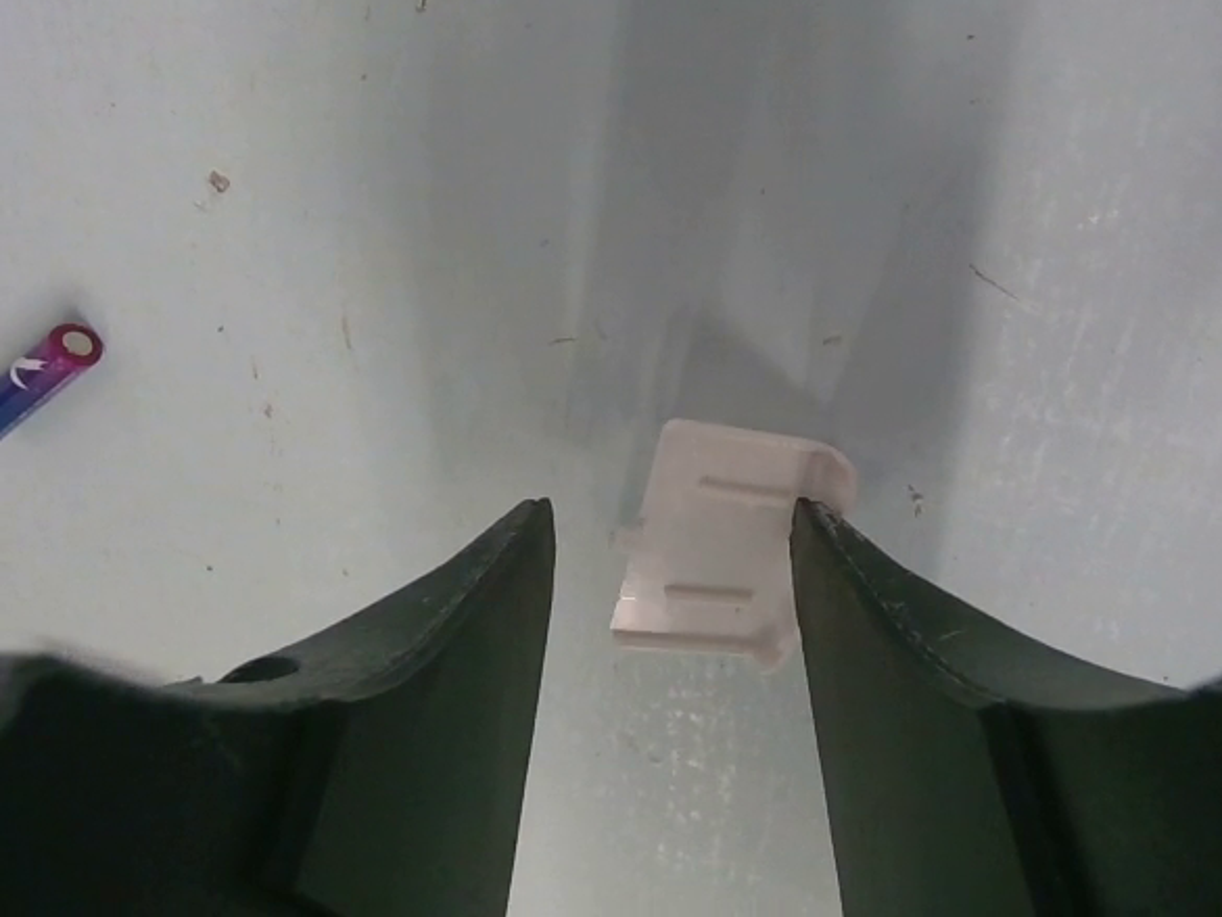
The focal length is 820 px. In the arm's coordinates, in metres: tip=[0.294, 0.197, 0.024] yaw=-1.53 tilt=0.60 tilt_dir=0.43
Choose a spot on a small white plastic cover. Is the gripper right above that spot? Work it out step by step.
Small white plastic cover: at (721, 539)
Where the gripper would land: (685, 492)
Error right in the picture ≈ 0.007 m
Error up in the picture ≈ -0.010 m
Picture right, in the arm's axes = (cos(yaw), sin(yaw)) = (cos(-1.53), sin(-1.53)) = (0.041, -0.999)
Picture up, in the arm's axes = (-sin(yaw), cos(yaw)) = (0.999, 0.041)
Move = error right * picture right + error up * picture up = 0.007 * (0.041, -0.999) + (-0.010) * (0.999, 0.041) = (-0.010, -0.007) m
Goal = tip + move = (0.294, 0.197) + (-0.010, -0.007) = (0.284, 0.190) m
Length of the move = sqrt((-0.010)^2 + (-0.007)^2) = 0.012 m
Lined up (within 0.02 m)? 0.012 < 0.02, so yes
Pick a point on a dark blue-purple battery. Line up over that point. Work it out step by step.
Dark blue-purple battery: at (47, 379)
Where the gripper would land: (685, 492)
Error right in the picture ≈ -0.140 m
Error up in the picture ≈ 0.018 m
Picture right, in the arm's axes = (cos(yaw), sin(yaw)) = (cos(-1.53), sin(-1.53)) = (0.041, -0.999)
Picture up, in the arm's axes = (-sin(yaw), cos(yaw)) = (0.999, 0.041)
Move = error right * picture right + error up * picture up = -0.140 * (0.041, -0.999) + 0.018 * (0.999, 0.041) = (0.012, 0.141) m
Goal = tip + move = (0.294, 0.197) + (0.012, 0.141) = (0.306, 0.338) m
Length of the move = sqrt(0.012^2 + 0.141^2) = 0.142 m
Already lined up (within 0.02 m)? 0.142 >= 0.02, so no
